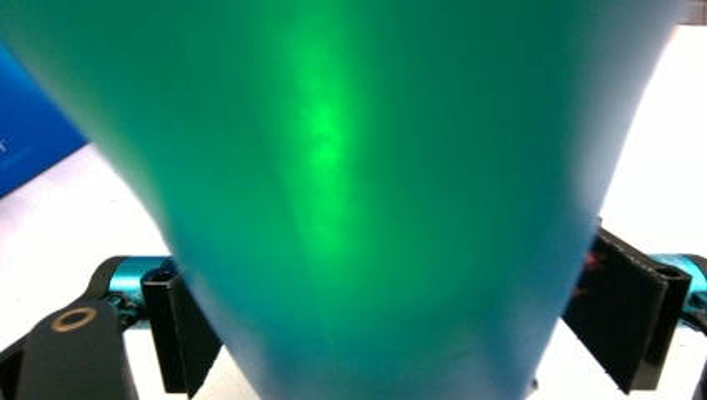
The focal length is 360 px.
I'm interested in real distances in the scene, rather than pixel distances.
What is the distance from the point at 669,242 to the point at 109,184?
324mm

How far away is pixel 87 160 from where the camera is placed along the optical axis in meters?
0.274

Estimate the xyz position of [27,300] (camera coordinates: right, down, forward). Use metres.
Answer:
(-0.167, 0.052, 0.185)

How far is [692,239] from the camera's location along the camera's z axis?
0.162 m

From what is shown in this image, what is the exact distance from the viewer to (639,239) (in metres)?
0.166

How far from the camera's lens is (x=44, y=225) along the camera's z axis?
22.6 cm

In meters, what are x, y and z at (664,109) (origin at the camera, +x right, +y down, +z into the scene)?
(0.199, -0.058, 0.230)

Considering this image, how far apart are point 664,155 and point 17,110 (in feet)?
1.355

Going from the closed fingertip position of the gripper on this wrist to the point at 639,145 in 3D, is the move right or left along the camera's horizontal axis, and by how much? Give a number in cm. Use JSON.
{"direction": "right", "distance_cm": 15.8}

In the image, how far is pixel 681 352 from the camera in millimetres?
130

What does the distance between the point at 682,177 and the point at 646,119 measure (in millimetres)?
54

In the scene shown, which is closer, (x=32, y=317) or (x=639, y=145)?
(x=32, y=317)

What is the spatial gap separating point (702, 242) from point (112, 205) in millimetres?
317

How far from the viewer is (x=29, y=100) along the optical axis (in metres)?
0.256

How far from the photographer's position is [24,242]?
217mm

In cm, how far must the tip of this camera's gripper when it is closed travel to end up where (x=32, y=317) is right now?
18.6

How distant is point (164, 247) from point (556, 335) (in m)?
0.193

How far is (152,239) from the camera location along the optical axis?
204 mm

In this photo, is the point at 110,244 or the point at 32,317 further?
the point at 110,244

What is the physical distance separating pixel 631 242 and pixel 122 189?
0.294m

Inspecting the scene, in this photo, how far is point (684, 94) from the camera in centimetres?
23.9

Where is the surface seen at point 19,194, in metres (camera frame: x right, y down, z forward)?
(-0.236, -0.004, 0.254)

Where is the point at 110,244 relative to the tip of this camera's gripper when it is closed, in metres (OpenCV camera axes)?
(-0.147, 0.019, 0.093)
